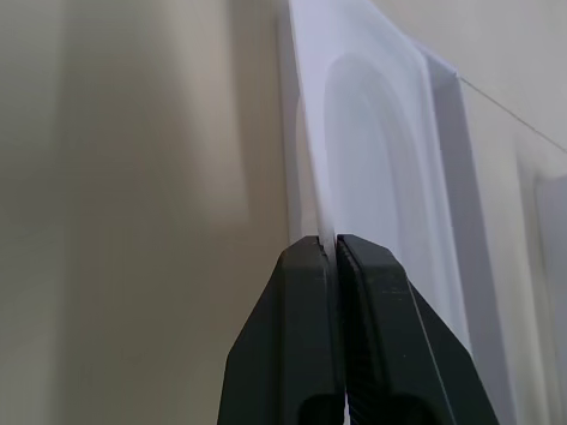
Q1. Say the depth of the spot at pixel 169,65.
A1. 12.5 cm

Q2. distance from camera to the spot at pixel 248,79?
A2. 14.4 cm

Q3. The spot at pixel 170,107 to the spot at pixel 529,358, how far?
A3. 23.8 cm

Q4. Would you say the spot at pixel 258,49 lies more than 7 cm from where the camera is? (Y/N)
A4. Y

